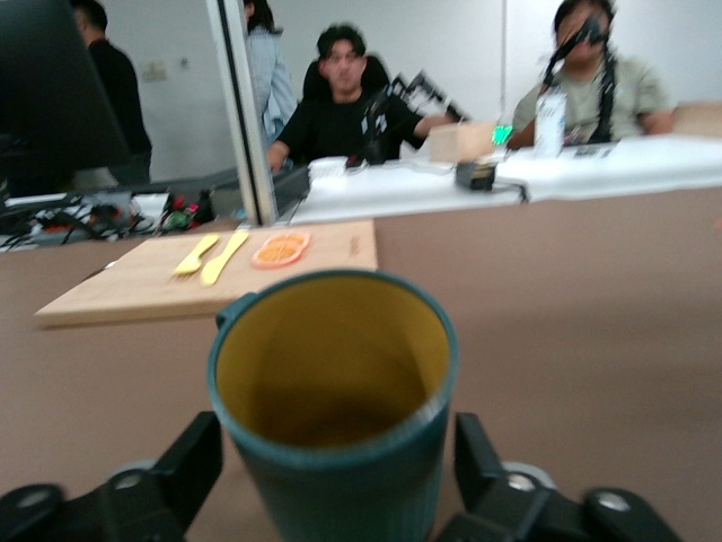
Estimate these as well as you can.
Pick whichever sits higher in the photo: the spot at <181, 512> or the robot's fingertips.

The robot's fingertips are higher in the photo.

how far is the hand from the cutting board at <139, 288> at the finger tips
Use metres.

0.366 metres, roughly.

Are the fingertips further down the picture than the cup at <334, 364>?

Yes.

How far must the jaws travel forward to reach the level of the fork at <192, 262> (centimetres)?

Roughly 33.4 centimetres ahead of the tips.

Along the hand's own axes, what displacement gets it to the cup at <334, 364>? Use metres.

It's 0.003 metres to the left, 0.020 metres up and 0.032 metres forward in the gripper's frame.

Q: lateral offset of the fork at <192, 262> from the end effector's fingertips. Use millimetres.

That's 185 millimetres to the left.

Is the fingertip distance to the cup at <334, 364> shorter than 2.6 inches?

Yes.

